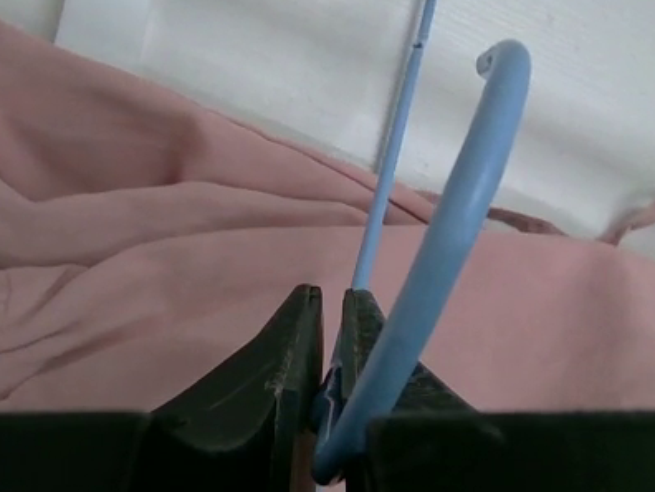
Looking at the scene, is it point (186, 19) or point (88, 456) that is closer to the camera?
point (88, 456)

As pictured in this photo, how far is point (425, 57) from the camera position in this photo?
299mm

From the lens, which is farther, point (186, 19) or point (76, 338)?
point (186, 19)

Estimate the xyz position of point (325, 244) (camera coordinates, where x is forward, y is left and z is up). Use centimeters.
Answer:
(22.8, 0.1, 0.1)

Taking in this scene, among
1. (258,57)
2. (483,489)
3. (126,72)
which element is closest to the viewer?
(483,489)

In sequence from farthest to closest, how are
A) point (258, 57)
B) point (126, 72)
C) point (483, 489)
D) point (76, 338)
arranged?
point (258, 57), point (126, 72), point (76, 338), point (483, 489)

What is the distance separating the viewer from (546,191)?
30.7 cm

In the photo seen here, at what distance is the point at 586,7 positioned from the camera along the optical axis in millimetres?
331

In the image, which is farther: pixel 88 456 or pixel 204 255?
pixel 204 255

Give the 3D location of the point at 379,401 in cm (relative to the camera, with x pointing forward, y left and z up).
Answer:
(7.5, -0.6, -1.8)

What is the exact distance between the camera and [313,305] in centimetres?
12.9

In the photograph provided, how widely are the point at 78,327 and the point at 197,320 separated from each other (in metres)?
0.036

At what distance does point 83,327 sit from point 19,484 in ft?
0.598

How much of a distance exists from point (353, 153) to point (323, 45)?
1.97 inches

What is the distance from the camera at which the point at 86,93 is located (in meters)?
0.219

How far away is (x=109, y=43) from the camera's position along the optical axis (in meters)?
0.242

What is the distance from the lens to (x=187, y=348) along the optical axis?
0.678ft

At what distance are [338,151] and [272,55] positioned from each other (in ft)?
0.164

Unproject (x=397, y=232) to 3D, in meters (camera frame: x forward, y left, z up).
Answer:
(0.254, -0.028, 0.005)

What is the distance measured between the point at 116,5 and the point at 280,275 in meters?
0.122

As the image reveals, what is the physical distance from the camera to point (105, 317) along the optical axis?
0.205 m

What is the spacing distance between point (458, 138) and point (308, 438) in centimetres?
22.1

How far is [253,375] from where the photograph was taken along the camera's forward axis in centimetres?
9.3
